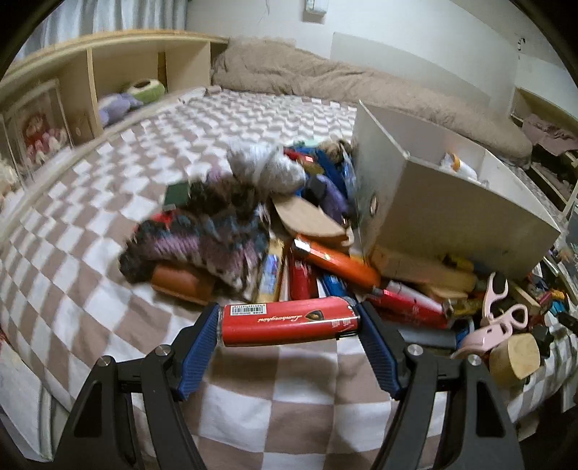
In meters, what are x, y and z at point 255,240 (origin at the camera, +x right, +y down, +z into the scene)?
(-0.024, -0.006, 0.172)

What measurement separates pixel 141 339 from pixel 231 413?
7.7cm

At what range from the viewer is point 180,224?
0.140m

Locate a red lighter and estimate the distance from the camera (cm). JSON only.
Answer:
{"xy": [285, 320], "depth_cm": 10.0}

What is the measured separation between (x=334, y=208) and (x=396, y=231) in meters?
0.065

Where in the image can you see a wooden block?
(517,358)

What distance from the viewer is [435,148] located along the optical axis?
32.6cm

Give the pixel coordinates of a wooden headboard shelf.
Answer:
(90, 79)

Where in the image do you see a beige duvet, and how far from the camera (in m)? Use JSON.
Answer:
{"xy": [361, 82], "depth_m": 0.784}

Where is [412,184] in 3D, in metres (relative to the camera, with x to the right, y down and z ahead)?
(0.095, -0.048, 0.143)

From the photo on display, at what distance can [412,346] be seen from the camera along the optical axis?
71 millimetres

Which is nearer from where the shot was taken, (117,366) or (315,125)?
(117,366)

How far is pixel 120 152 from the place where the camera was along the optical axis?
31.2 cm

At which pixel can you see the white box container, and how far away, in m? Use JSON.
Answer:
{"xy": [448, 202], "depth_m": 0.145}

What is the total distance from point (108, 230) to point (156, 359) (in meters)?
0.191

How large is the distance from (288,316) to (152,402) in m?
0.071

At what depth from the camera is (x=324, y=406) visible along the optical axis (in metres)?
0.110

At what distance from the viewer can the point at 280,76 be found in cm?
75.7

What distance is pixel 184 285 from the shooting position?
0.140 meters

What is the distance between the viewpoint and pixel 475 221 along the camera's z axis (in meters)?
0.151

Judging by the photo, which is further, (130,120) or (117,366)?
(130,120)

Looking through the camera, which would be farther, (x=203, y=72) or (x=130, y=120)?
(x=203, y=72)
